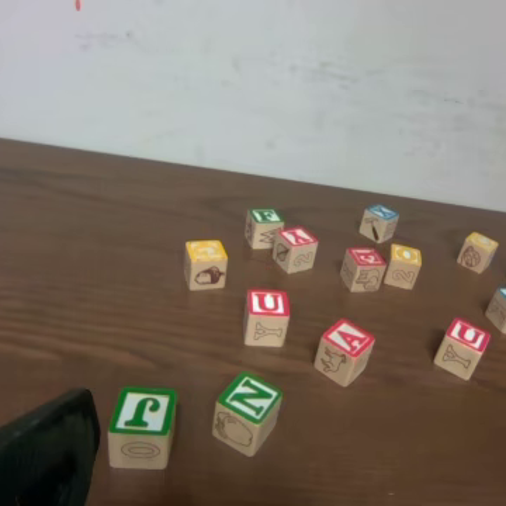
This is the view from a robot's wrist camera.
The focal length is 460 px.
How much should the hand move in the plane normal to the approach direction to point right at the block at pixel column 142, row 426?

8.7cm left, then 11.0cm down

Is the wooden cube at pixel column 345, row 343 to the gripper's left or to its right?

right

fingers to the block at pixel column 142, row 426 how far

about 17.2cm

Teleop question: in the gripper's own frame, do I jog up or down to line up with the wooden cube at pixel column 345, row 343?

down

